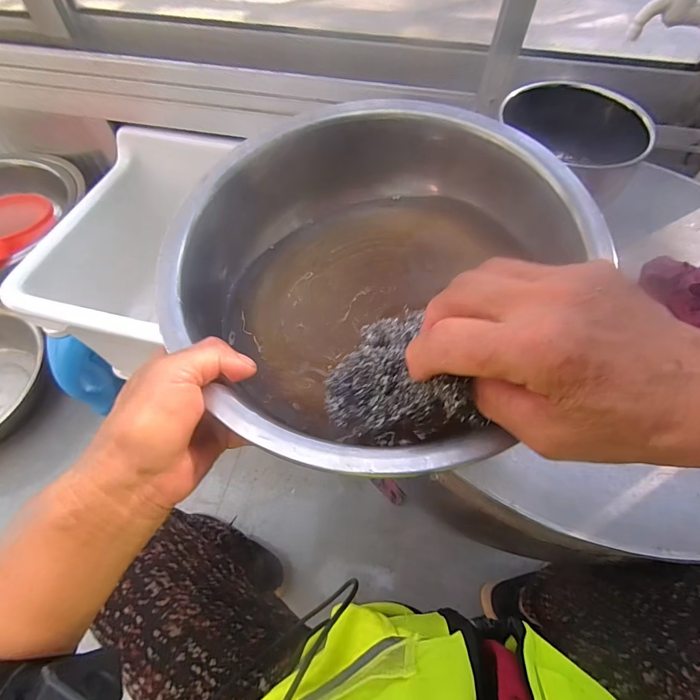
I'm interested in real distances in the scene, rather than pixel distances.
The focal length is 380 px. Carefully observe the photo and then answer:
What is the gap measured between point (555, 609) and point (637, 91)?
31.11 inches

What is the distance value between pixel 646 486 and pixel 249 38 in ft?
2.85

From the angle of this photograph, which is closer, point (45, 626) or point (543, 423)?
point (543, 423)

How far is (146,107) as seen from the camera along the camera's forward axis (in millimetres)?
714

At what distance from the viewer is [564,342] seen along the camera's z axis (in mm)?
131

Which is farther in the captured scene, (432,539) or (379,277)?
(432,539)

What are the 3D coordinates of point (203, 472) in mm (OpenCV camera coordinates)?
(-88, 73, 225)

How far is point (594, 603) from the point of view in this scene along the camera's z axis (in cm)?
45.5

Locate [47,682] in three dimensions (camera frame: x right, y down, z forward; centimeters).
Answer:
(-12.9, 14.2, 16.0)

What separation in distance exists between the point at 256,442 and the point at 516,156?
0.28 metres

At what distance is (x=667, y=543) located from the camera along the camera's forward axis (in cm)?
28.8

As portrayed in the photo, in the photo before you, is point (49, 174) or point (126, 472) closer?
point (126, 472)

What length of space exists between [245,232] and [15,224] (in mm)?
845

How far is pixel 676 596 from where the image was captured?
40.1 cm

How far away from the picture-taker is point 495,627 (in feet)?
0.87

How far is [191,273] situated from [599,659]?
0.55m

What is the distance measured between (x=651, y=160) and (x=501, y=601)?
2.659ft

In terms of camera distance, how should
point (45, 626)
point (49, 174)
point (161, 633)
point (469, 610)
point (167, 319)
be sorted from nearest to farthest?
point (45, 626)
point (167, 319)
point (161, 633)
point (469, 610)
point (49, 174)

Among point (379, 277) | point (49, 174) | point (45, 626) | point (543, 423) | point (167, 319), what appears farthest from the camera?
point (49, 174)

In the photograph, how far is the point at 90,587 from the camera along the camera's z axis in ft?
0.62

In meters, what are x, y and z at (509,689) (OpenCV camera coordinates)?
(0.087, 0.186, 0.206)

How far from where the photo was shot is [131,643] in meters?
0.35

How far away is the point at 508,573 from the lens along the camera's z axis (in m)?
0.86
